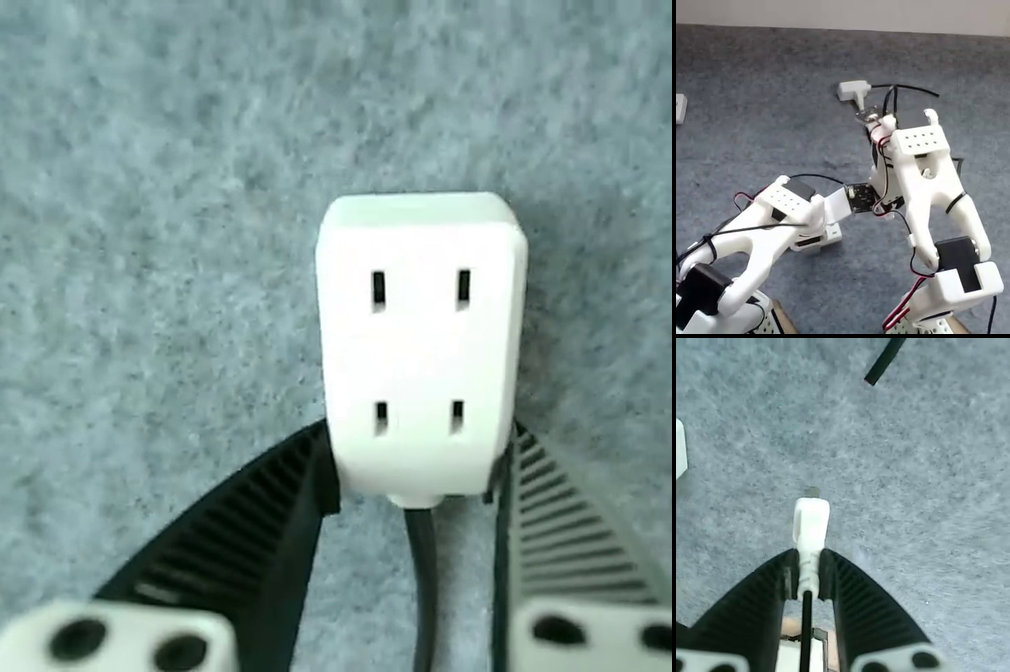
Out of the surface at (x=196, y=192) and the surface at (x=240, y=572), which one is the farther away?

the surface at (x=196, y=192)

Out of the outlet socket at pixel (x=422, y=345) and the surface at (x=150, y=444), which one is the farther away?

the surface at (x=150, y=444)

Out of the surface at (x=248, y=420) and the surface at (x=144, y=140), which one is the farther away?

the surface at (x=248, y=420)

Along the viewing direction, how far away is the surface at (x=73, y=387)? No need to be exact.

~0.13 meters

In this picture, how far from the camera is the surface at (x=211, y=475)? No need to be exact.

~0.14 meters

